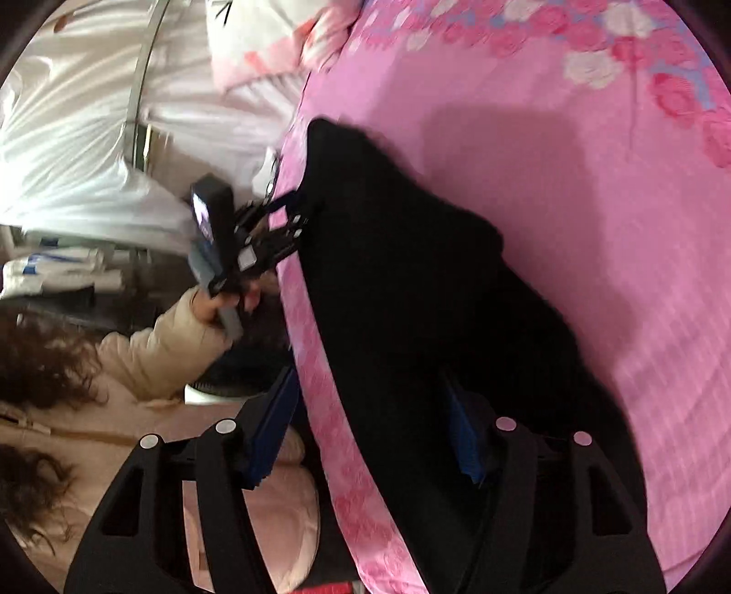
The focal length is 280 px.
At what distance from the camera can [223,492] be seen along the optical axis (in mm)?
43

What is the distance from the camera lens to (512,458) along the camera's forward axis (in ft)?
0.176

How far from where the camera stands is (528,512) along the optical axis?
0.037m

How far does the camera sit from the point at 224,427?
0.219 ft

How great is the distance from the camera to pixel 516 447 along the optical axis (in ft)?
0.188

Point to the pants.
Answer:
(411,292)

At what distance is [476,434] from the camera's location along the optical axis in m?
0.071

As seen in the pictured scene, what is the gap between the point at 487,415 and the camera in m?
0.077

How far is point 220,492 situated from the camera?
0.142 ft
